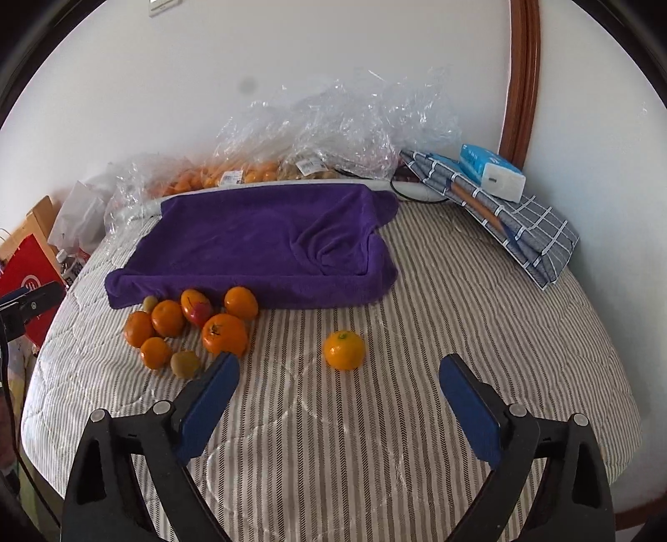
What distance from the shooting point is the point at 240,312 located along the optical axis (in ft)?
0.741

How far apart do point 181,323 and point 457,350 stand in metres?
0.276

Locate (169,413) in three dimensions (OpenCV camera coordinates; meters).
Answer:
(-0.055, 0.042, 0.062)

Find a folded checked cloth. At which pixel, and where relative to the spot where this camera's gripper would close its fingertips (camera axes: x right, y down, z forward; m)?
(521, 225), offset (0.239, -0.112, 0.140)

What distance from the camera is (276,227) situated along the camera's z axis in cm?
34.1

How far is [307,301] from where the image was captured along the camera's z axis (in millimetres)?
247

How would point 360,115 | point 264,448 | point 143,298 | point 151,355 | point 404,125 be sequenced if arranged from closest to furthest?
point 264,448 < point 151,355 < point 143,298 < point 404,125 < point 360,115

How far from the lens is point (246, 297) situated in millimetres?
230

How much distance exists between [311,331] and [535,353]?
0.777 feet

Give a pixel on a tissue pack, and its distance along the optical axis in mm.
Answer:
[492, 171], 339 mm

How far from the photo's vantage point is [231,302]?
224 millimetres

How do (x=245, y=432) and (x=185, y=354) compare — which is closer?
(x=245, y=432)

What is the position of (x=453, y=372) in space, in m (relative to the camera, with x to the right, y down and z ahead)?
(0.046, 0.036, 0.091)

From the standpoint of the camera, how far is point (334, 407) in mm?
187

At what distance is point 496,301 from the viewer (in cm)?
25.6

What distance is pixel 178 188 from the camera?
1.413 ft

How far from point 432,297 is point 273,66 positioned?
0.511 m

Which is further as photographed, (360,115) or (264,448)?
(360,115)

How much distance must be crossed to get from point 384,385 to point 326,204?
0.272 meters
